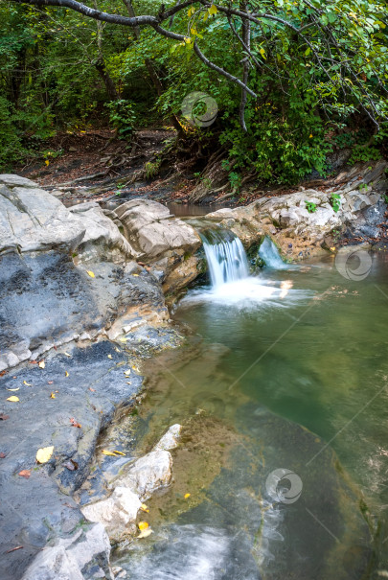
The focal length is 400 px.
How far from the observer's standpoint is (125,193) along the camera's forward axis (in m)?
13.6

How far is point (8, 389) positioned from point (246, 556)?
247 centimetres

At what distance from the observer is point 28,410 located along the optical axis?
11.0 feet

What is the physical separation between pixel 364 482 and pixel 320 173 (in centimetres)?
940

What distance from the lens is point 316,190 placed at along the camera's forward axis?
35.4 ft

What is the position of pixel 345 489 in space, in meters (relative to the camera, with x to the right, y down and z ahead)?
(1.14, 1.50, 3.11)

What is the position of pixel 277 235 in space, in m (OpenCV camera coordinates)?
(1.99, -1.32, 9.55)

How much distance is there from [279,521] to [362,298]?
5.15 m

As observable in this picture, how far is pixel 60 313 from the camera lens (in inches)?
184

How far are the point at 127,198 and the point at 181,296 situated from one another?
6838 millimetres

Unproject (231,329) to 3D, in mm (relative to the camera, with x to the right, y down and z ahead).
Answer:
(561, 586, 6052)

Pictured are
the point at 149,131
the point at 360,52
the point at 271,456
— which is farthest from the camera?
the point at 149,131

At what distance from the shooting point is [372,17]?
14.0 ft

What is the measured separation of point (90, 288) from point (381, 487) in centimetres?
375

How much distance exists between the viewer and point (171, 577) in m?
2.40

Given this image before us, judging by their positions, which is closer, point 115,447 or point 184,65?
point 115,447

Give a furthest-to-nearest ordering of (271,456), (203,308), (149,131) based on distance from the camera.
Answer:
(149,131)
(203,308)
(271,456)

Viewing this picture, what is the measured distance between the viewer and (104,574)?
2232mm

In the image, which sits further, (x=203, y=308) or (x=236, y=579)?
(x=203, y=308)

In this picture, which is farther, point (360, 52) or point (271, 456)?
point (360, 52)

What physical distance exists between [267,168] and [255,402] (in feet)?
27.7

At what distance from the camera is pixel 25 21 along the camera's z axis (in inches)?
624

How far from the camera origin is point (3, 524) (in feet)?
7.30
